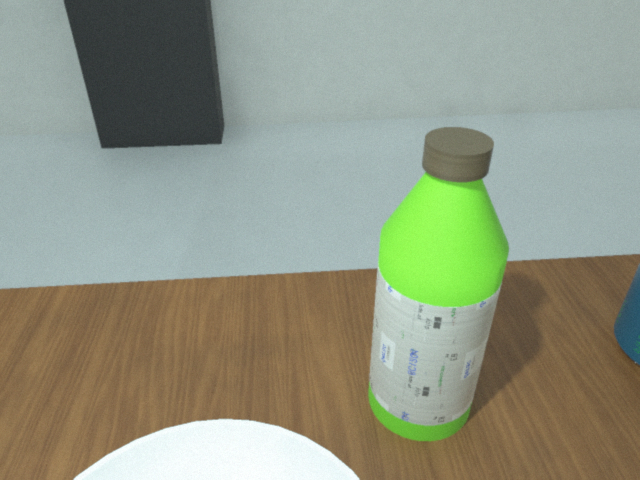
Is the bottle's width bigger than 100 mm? no
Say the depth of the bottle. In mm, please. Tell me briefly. Approximately 247 mm.
